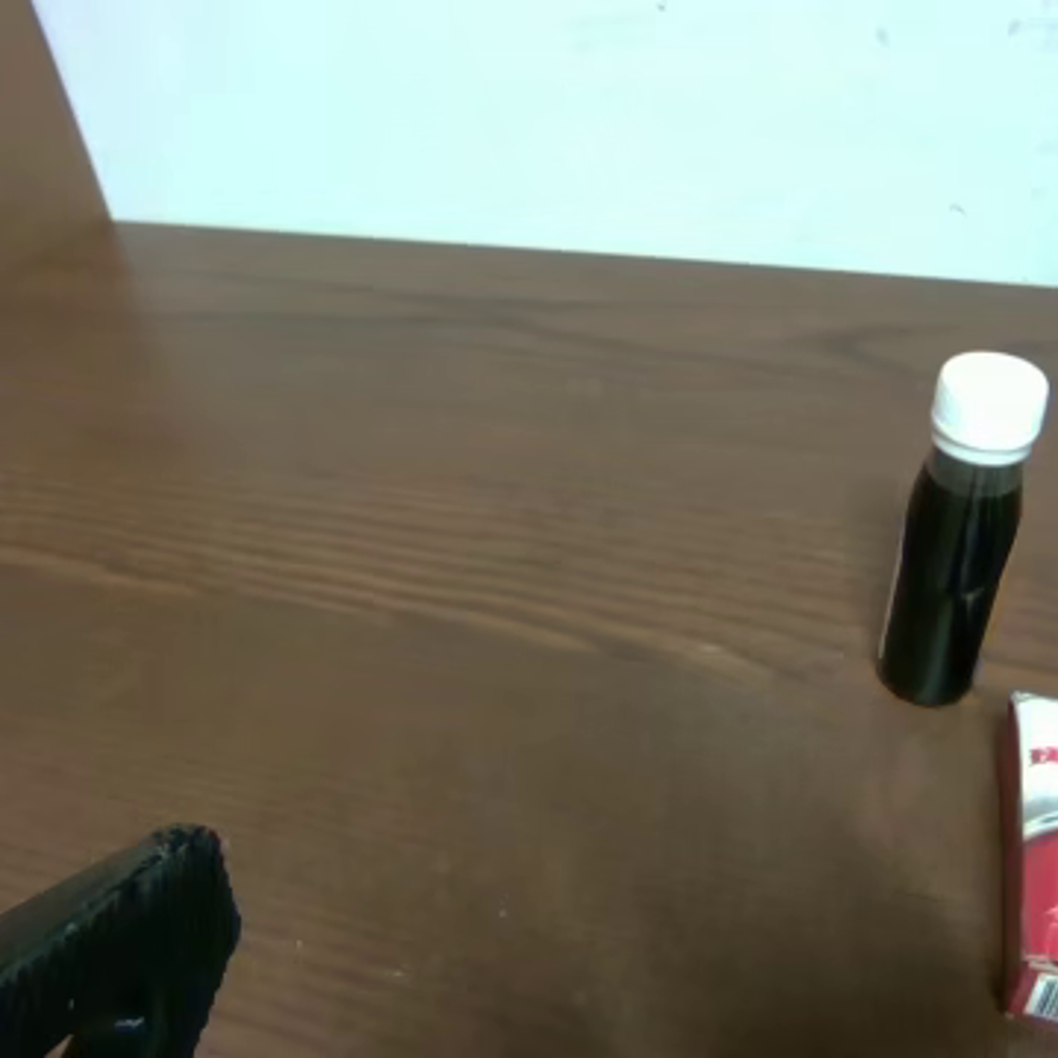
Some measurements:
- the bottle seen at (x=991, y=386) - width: 3 cm.
